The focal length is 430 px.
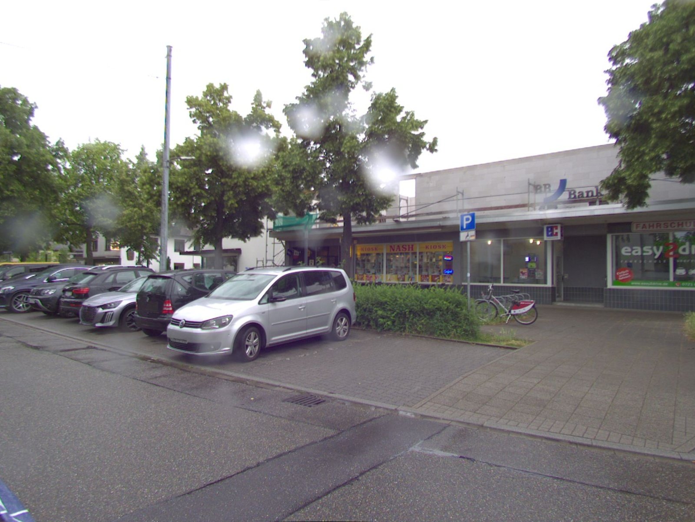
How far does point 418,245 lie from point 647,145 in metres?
12.8

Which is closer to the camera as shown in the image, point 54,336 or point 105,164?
point 54,336

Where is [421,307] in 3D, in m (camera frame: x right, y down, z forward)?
(1.78, 1.09, 10.53)

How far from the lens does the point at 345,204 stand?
17.9 metres

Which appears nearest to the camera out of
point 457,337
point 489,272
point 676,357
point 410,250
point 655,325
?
point 676,357

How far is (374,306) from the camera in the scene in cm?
1115

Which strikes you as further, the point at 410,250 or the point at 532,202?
the point at 410,250

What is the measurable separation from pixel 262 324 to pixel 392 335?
3.92 m

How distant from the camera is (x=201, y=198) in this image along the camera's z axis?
20.3 m

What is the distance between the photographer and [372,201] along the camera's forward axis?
16.0 m

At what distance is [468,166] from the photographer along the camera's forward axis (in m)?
20.7

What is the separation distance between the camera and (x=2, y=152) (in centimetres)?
2416

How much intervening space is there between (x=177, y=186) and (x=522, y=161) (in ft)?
50.9

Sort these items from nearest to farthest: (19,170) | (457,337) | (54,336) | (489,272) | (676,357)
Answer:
(676,357)
(457,337)
(54,336)
(489,272)
(19,170)

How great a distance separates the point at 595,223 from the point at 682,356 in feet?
36.2

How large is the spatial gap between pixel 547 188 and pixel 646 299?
17.6 feet

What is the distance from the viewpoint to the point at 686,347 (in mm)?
8880

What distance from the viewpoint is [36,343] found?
959cm

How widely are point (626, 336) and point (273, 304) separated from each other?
827 cm

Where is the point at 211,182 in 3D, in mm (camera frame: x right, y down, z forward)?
(-7551, -4197, 23620)

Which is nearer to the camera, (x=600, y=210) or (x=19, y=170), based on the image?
(x=600, y=210)

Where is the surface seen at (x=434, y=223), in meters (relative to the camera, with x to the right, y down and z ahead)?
(4.02, -1.69, 20.47)

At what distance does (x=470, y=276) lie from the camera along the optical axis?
21706mm
